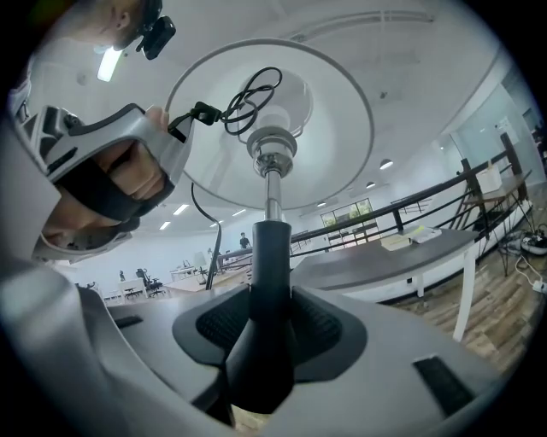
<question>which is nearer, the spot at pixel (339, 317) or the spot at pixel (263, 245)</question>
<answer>Looks like the spot at pixel (339, 317).</answer>
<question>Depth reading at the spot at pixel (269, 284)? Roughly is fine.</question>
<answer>The spot at pixel (269, 284) sits about 26cm away.</answer>
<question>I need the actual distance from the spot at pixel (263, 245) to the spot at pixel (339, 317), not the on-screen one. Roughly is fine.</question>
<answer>20cm</answer>
